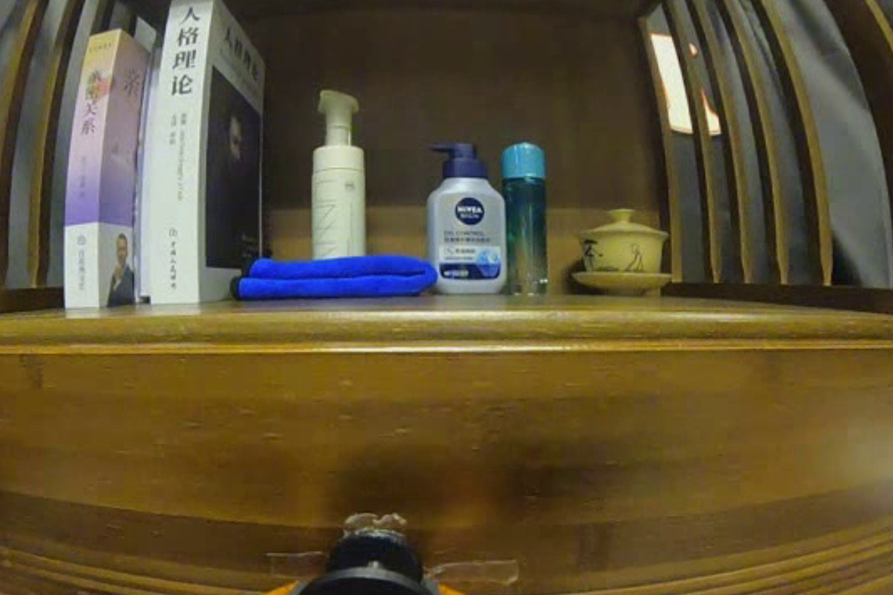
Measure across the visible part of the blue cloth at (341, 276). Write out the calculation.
Physical size ≈ 13.6 cm
Edge pixels: (238, 280), (434, 274)
Size in the image = √((434 - 238)² + (280 - 274)²) = 196 px
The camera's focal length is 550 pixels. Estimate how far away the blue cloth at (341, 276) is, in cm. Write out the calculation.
Distance = focal length × physical size / size in the image = 550 × 13.6 / 196 = 38.2 cm
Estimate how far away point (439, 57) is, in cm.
48.8
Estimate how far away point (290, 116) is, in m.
0.508
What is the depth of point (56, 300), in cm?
36.7
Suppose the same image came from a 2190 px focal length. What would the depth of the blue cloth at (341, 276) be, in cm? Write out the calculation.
Distance = focal length × physical size / size in the image = 2190 × 13.6 / 196 = 152.0 cm
